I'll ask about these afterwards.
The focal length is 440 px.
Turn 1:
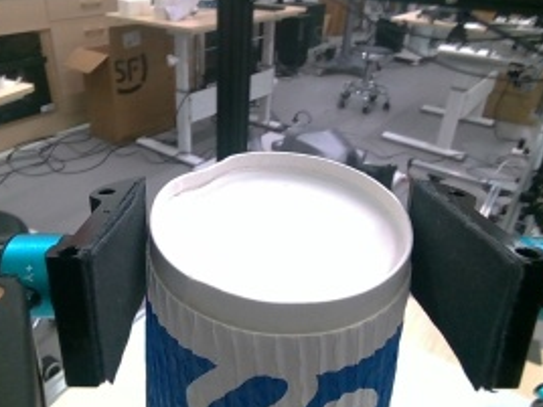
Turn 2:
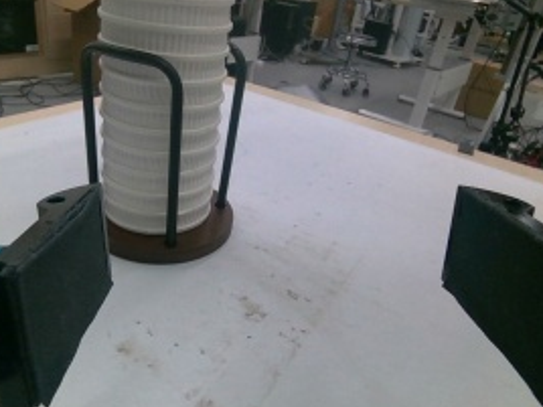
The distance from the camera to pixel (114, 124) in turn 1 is 245.2 cm.
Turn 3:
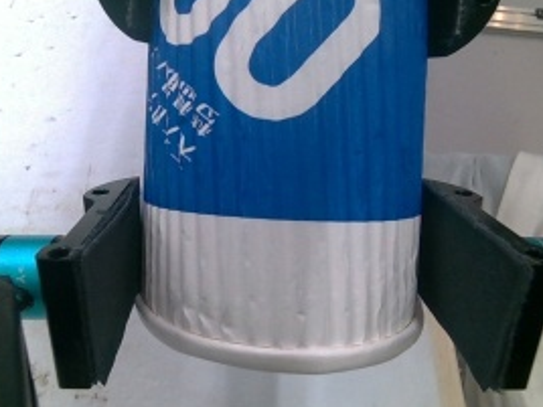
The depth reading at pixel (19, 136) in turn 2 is 40.4 cm.
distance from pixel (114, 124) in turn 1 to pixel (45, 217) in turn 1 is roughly 80.2 cm
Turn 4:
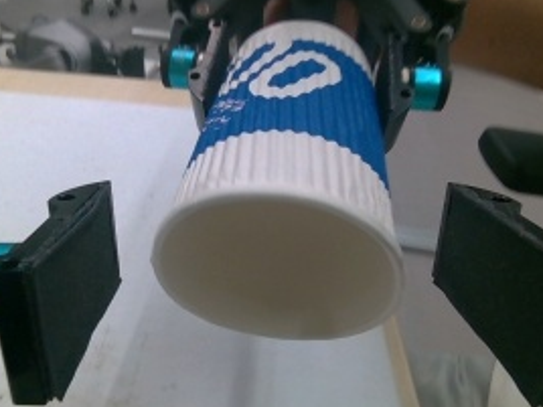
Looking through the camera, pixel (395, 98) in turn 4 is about 15.2 cm away.
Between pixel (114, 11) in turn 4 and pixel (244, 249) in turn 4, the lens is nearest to pixel (244, 249) in turn 4.
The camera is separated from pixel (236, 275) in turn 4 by 11.2 cm.
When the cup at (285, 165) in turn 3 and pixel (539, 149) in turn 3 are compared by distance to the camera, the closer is the cup at (285, 165) in turn 3.
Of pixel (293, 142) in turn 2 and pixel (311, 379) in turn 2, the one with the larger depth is pixel (293, 142) in turn 2.
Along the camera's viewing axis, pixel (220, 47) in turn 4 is 16.7 cm out.
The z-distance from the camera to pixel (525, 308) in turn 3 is 7.2 cm.
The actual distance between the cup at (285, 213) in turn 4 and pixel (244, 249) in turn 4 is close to 1.5 cm.
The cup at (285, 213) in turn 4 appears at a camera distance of 9.6 cm.
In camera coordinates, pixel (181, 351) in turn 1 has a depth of 8.2 cm.
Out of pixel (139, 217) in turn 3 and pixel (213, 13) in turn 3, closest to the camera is pixel (213, 13) in turn 3.
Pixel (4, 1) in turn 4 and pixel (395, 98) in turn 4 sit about 363.0 cm from each other.
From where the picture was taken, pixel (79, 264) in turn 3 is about 6.8 cm away.
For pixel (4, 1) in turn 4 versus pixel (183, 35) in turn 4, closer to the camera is pixel (183, 35) in turn 4.
